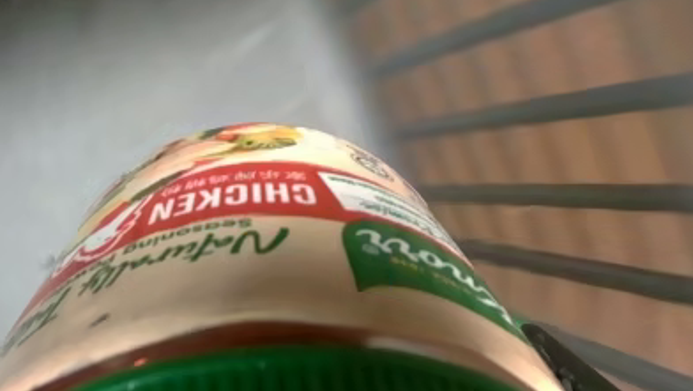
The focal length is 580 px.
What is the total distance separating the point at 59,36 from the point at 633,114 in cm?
23.8

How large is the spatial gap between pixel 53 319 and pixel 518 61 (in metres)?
0.189

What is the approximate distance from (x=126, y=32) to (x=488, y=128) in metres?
0.175

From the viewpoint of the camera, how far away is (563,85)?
0.658 feet

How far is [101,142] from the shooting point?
0.267 m

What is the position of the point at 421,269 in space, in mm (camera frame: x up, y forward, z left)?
(-9, 70, -9)

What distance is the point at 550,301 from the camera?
244mm

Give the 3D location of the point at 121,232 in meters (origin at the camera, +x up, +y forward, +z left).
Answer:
(-0.005, 0.076, 0.031)

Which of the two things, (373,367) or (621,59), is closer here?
(373,367)

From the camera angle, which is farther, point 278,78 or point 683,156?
point 278,78

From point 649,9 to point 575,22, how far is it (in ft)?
0.083

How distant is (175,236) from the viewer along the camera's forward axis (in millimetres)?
70

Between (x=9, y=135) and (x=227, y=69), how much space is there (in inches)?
4.25

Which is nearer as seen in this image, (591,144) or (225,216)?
(225,216)

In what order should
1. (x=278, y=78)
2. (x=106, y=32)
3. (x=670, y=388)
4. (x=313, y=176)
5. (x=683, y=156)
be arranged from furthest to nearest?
(x=278, y=78) → (x=106, y=32) → (x=670, y=388) → (x=683, y=156) → (x=313, y=176)

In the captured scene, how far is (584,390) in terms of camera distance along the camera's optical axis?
0.237 ft

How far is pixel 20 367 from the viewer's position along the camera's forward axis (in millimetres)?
59

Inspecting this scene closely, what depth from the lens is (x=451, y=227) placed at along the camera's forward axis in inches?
11.61

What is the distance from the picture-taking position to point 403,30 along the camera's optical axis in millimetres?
262

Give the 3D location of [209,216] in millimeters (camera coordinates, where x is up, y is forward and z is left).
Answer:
(-3, 73, 18)

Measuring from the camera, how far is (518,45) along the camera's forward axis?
210mm

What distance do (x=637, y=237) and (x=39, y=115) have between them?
25.2cm

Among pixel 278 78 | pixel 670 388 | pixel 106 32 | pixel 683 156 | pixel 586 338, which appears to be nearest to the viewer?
pixel 683 156
